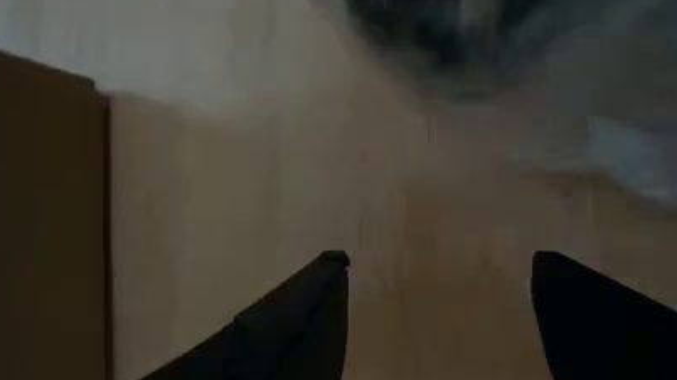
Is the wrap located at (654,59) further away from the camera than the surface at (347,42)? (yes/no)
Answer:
no
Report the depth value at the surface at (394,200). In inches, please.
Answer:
6 inches
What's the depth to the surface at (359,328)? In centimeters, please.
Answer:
16 centimeters
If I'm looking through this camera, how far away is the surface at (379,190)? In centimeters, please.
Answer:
16 centimeters
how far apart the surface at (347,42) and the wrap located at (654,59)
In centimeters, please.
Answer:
9 centimeters
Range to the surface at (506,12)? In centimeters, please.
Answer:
14 centimeters
